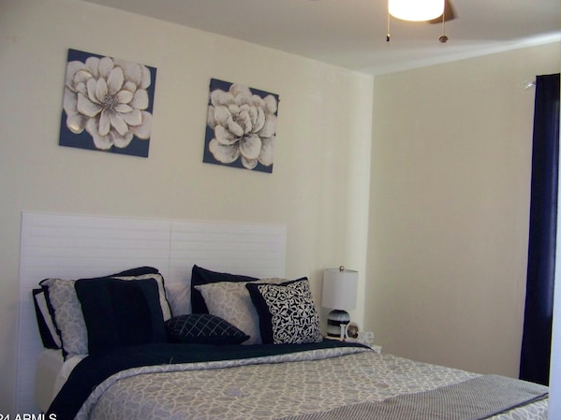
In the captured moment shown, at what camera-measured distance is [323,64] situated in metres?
4.57

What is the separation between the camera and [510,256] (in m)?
3.88

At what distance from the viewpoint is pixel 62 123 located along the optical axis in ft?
11.0

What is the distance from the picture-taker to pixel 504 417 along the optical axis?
218cm

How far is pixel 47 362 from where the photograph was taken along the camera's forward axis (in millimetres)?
3115

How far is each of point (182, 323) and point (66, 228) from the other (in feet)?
2.92

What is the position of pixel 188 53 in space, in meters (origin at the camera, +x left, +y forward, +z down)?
(0.60, 3.86, -1.02)

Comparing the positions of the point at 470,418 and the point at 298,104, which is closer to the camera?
the point at 470,418

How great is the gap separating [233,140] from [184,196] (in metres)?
0.54

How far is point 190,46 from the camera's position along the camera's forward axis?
386 cm

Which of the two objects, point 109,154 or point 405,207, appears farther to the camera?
point 405,207

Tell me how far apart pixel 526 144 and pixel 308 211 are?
1602 millimetres

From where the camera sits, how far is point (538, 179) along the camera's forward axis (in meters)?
3.65

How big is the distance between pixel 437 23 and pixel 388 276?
6.55 ft

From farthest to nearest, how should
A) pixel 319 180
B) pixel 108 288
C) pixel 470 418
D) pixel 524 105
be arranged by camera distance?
pixel 319 180
pixel 524 105
pixel 108 288
pixel 470 418

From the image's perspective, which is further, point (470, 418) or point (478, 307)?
point (478, 307)

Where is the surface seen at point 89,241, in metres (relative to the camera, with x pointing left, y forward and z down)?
(1.12, 3.44, 0.19)

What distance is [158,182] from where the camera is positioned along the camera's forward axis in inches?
147

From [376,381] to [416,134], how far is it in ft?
7.84

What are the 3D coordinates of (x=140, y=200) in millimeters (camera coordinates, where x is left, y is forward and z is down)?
(868, 3661, -58)

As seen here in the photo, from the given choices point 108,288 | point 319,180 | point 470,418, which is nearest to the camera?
point 470,418

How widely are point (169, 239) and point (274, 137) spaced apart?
1.12 meters

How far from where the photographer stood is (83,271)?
3406mm
